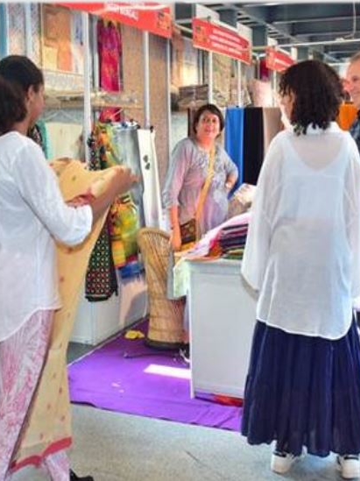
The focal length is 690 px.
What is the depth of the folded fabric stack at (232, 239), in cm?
324.8
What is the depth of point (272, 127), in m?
4.805
